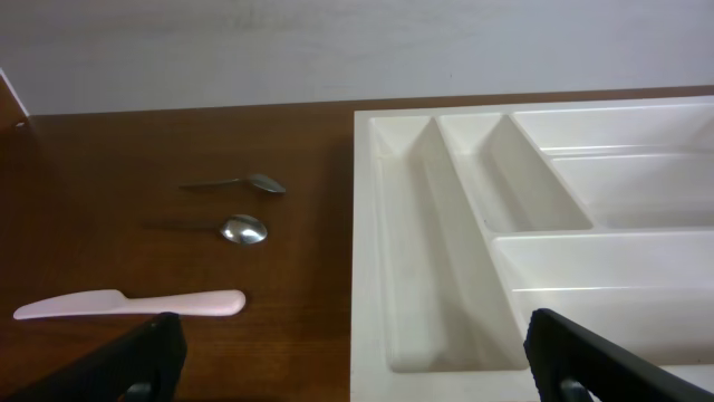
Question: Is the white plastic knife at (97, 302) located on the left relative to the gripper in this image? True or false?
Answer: true

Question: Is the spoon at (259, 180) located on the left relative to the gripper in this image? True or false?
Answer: true

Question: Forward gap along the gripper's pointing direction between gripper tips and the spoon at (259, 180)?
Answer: 294 mm more.

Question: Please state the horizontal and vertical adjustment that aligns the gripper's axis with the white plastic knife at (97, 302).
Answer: Go 202 mm left and 121 mm down.

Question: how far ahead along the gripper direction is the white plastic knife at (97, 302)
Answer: The white plastic knife at (97, 302): 145 mm.

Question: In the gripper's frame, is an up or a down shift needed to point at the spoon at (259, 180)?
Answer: Move down.

